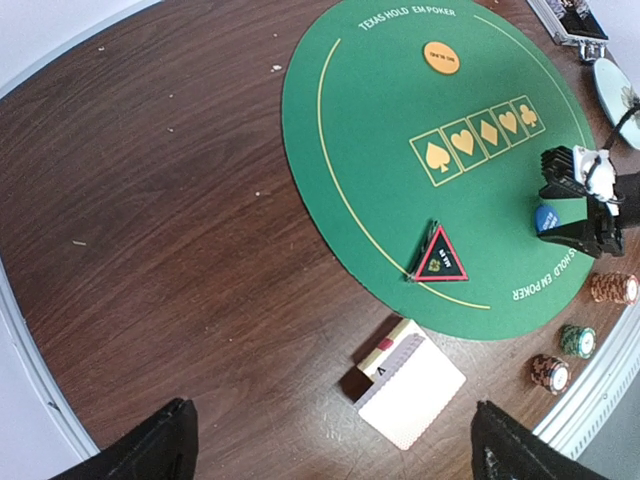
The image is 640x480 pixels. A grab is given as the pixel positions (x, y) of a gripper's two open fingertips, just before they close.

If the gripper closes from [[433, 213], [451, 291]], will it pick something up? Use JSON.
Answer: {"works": true}

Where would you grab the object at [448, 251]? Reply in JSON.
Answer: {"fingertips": [[437, 211], [447, 292]]}

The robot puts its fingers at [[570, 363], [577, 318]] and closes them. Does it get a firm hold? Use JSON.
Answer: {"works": true}

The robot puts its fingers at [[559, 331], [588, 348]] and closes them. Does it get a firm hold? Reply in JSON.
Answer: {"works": true}

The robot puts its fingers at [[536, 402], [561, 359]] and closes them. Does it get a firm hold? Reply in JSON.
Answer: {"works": true}

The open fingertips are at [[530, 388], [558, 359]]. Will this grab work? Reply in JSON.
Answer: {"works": true}

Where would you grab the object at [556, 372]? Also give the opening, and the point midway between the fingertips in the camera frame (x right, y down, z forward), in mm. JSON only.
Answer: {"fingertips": [[529, 393], [558, 353]], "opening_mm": 65, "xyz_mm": [263, 149, 334]}

